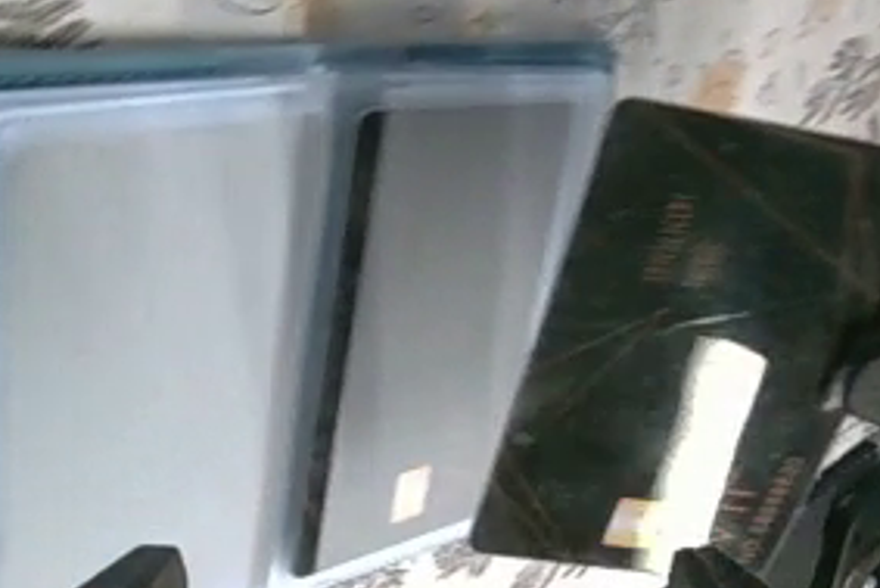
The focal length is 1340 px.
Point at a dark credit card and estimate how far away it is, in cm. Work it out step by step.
Pixel: (713, 343)
Endpoints: (641, 569), (793, 127)
Apparent size = √((793 - 641)² + (569 - 127)²) = 467 px
Actual size ≈ 7.6 cm
Distance = focal length · actual size / apparent size = 1340 · 7.6 / 467 = 21.8 cm
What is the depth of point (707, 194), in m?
0.195
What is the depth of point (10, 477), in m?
0.181
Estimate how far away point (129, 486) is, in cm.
19.7
